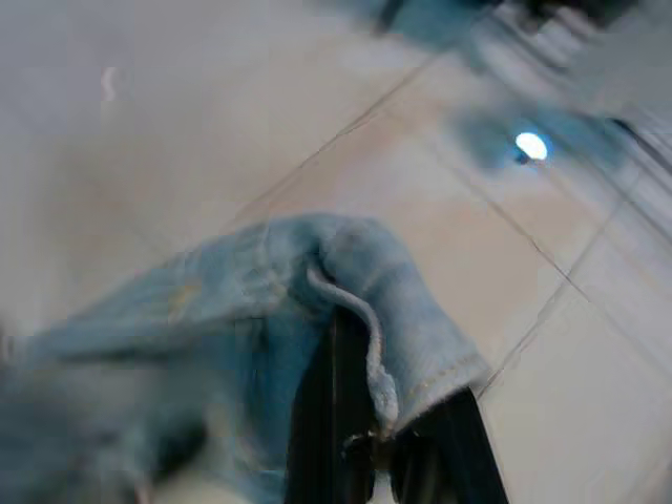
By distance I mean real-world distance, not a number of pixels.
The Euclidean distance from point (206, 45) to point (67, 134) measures 32.4 centimetres.
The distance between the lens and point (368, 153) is 86.2 centimetres.
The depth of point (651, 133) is 101.6 centimetres.
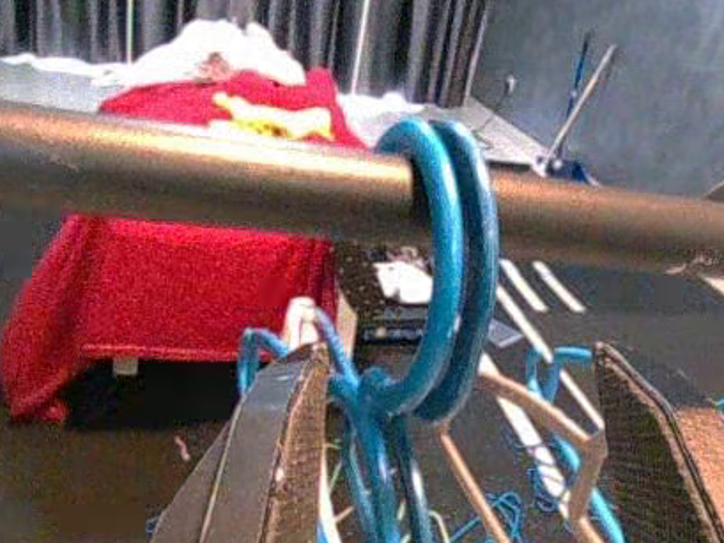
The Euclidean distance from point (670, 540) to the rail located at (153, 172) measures 9.5 centimetres.
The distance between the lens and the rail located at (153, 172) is 12.2 centimetres.
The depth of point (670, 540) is 8.1 centimetres.
